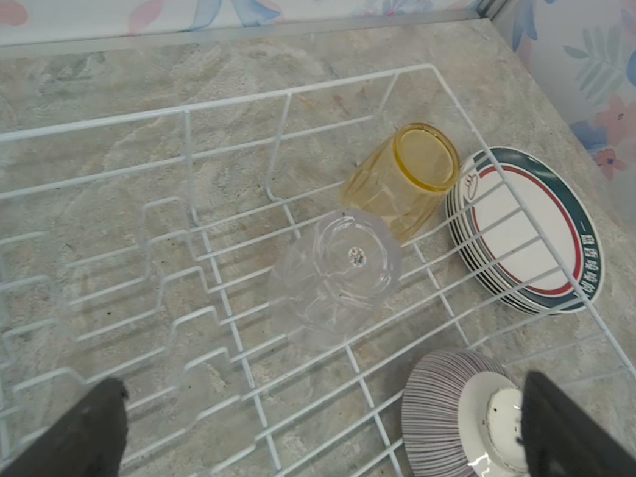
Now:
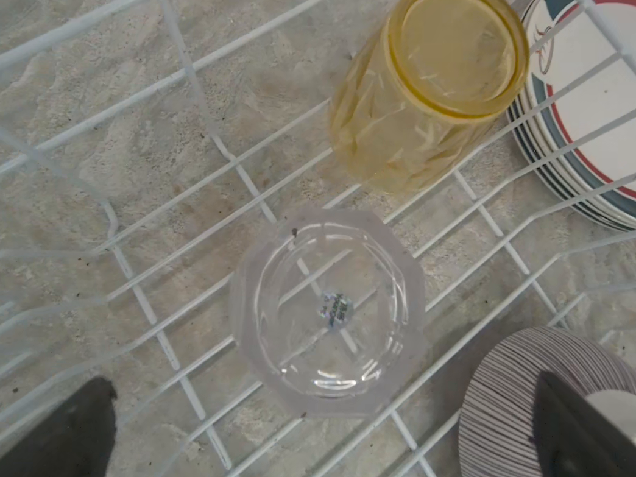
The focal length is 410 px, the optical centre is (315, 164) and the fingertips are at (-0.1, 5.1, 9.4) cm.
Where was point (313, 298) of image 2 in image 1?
[346, 250]
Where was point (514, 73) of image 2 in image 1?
[452, 175]
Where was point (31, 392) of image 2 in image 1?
[119, 320]
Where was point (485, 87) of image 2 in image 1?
[438, 178]
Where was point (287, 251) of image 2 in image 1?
[338, 224]
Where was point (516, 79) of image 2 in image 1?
[453, 178]
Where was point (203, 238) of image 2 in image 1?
[258, 240]
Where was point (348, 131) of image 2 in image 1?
[358, 195]
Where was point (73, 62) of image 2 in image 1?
[187, 122]
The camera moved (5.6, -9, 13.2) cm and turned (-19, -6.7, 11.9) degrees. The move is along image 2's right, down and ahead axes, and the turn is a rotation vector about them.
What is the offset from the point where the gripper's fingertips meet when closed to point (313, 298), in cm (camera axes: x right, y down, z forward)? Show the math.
Match in image 1: (346, 250)
Lens distortion: small
Without the rotation = (346, 250) rotated by (19, 6.7, -11.9) degrees = (397, 100)
Disparity in y = 100 - 298 = -198 px
Pixels from centre = 100 - 164 = -64 px
Depth = (focal length * move down - pixels from centre * move ahead) / disparity = (410 * (-9) - (-64) * 13.2) / (-198) = (-3690 - (-844.8)) / (-198) = -2845.2 / (-198) = 14.4 cm
Right of the camera: about -0.1 cm
Down from the camera: about 4.4 cm
Offset = (right, down, depth) - fingertips = (-0.1, 4.4, 14.4) - (-0.1, 5.1, 9.4) = (0.0, -0.7, 5.0) cm
Between the fingers? no
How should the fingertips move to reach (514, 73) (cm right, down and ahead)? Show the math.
Match in image 1: (452, 175)
Lens distortion: small, but non-square pixels can throw off triangulation
Depth: about 17.2 cm
Right of the camera: about 8.4 cm
Down from the camera: about -3.6 cm
Offset = (right, down, depth) - fingertips = (8.4, -3.6, 17.2) - (-0.1, 5.1, 9.4) = (8.5, -8.7, 7.8) cm
Between the fingers? no
